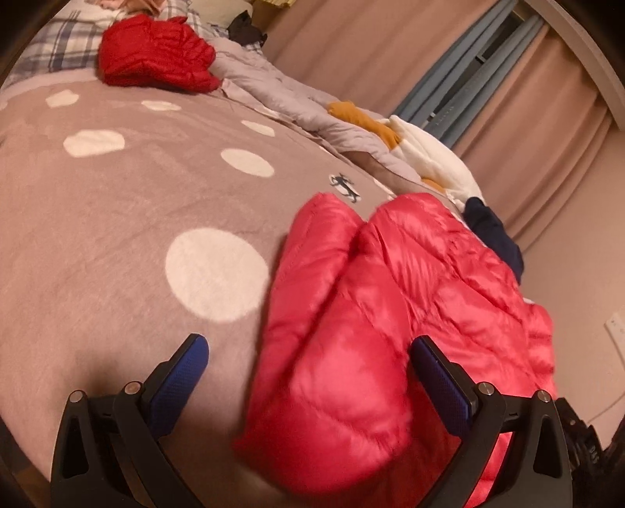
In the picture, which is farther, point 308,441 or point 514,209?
point 514,209

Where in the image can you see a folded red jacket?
[152, 55]

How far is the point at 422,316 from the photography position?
0.397 ft

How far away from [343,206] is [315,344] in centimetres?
10.4

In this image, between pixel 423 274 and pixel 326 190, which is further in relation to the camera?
pixel 326 190

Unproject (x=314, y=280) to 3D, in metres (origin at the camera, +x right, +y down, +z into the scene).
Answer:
(0.002, 0.006, 0.128)

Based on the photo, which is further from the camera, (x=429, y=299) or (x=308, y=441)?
(x=429, y=299)

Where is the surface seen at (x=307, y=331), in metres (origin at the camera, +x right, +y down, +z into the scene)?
(-0.002, 0.028, 0.109)

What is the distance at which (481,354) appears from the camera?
0.347 feet

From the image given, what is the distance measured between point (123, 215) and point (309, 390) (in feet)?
0.51

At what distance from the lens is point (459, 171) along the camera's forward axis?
698mm

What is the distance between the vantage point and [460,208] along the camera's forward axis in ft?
2.18

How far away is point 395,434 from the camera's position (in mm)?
80

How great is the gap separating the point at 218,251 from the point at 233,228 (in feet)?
0.10

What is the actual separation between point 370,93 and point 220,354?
5.032 feet

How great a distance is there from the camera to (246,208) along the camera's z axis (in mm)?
204

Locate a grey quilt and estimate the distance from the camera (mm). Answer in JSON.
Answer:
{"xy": [281, 94], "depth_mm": 599}

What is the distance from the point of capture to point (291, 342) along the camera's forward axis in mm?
106

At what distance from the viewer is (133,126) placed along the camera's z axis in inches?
7.44
